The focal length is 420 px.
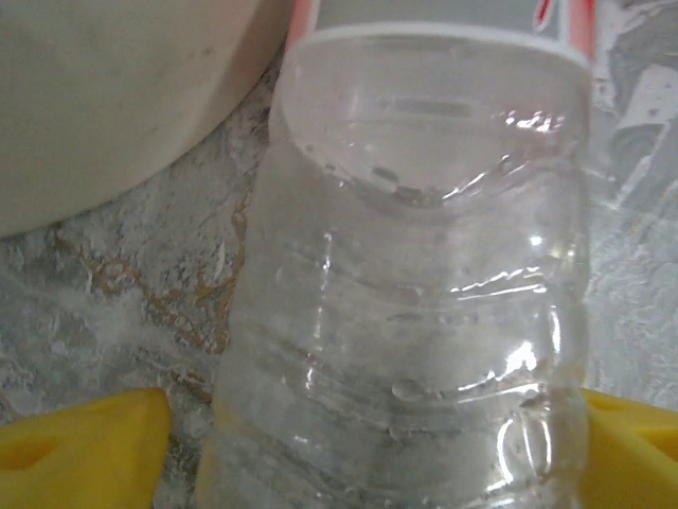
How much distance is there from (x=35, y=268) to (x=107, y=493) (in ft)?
0.227

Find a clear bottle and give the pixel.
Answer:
(424, 265)

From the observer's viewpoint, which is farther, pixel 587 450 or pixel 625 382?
pixel 625 382

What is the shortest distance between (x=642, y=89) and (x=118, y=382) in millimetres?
192

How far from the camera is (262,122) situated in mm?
125

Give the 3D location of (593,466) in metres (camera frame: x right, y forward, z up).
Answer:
(0.042, 0.068, -0.035)

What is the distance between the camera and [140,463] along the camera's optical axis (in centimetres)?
7.9

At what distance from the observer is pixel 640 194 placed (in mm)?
138

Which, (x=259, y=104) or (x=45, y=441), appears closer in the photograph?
(x=45, y=441)

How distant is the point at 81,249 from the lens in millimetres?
112

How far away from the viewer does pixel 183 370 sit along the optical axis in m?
0.109

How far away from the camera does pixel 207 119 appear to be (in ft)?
0.374

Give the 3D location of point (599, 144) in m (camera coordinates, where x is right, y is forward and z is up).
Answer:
(0.086, 0.139, 0.037)

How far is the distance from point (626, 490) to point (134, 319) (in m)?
0.111

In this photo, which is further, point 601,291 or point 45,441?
point 601,291

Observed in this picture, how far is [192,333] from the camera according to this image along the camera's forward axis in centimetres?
11.1

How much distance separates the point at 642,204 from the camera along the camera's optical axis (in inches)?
5.39

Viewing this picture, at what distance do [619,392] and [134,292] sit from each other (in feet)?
0.470
